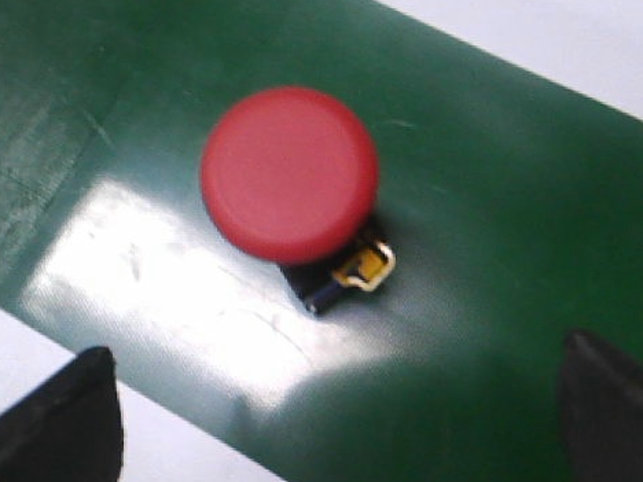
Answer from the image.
**Straight-line distance, gripper fingertips to the red button? (Unit: inches) A rough figure will do. Number only.**
2

